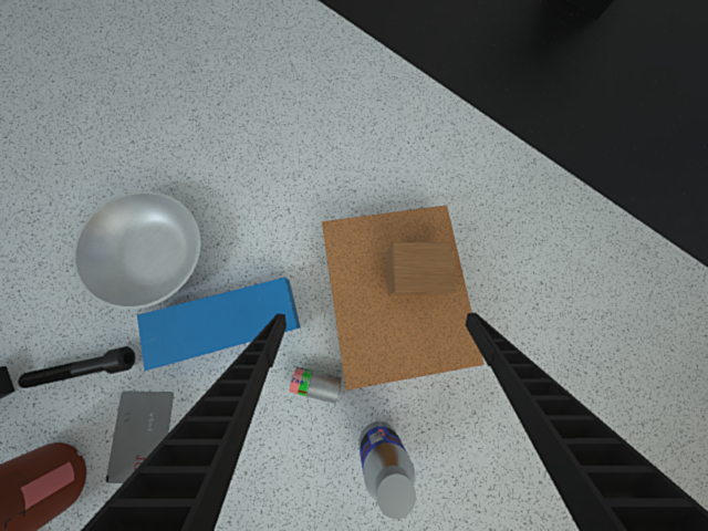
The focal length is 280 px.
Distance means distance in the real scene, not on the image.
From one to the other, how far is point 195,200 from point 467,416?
40.5cm

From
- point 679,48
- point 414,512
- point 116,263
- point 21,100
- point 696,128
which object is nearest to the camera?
point 414,512

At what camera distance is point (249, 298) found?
0.29 meters

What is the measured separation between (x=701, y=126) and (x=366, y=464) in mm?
2198

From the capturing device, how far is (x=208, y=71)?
0.38 metres

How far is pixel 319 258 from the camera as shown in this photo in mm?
336

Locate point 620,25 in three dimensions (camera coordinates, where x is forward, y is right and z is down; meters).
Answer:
(1.459, 1.386, -1.248)

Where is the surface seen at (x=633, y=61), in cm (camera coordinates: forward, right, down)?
(141.9, 141.6, -103.4)

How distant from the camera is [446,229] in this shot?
1.010 feet

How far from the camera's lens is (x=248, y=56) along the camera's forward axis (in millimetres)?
384

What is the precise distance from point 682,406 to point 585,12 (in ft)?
6.68

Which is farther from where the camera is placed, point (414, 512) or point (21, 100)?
point (21, 100)

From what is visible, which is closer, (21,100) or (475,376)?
(475,376)

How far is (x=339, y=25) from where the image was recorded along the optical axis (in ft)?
1.32

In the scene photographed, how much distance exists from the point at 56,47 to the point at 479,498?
754 millimetres

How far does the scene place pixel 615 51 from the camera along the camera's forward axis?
1425 millimetres

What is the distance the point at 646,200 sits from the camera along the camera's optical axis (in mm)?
1271
